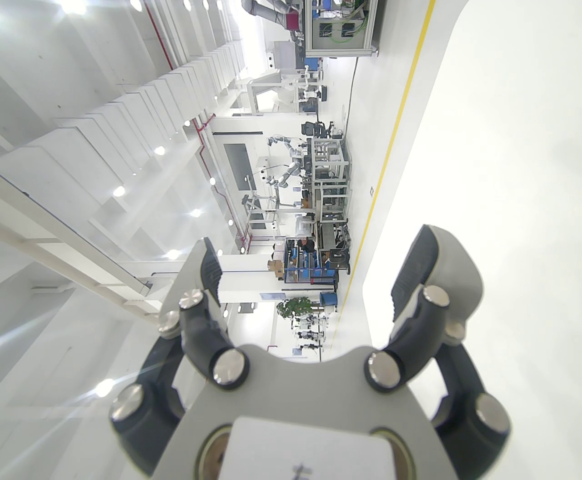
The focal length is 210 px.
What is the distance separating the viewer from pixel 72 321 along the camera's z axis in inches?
106.89

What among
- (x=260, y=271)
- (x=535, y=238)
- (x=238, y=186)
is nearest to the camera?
(x=535, y=238)

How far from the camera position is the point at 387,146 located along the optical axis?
2239mm

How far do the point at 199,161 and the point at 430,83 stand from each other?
4.894 meters

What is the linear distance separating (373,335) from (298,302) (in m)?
5.370

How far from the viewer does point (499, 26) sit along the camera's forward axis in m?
0.280

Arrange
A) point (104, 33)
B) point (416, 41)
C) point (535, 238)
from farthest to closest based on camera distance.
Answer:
point (104, 33), point (416, 41), point (535, 238)

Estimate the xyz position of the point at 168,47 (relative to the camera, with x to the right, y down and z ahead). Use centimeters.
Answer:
(-256.8, -326.4, 373.1)

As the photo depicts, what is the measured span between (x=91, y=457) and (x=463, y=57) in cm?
586.6

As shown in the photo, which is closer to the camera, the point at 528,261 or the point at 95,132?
the point at 528,261

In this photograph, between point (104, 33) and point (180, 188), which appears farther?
point (180, 188)

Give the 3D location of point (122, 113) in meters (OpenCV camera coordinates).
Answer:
(-2.272, -1.351, 2.479)

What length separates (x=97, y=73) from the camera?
2802 mm

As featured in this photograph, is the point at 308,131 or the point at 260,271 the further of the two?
the point at 260,271

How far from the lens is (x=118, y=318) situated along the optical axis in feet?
10.904

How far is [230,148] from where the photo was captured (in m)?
5.878

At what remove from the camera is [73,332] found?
273.2 centimetres

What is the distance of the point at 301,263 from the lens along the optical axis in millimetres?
5035

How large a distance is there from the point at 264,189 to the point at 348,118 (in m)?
3.224

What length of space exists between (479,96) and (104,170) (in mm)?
3303

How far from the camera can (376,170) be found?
2.594 m

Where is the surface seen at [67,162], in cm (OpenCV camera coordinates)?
(-236.8, -60.5, 199.2)

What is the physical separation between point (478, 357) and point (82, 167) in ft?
10.757
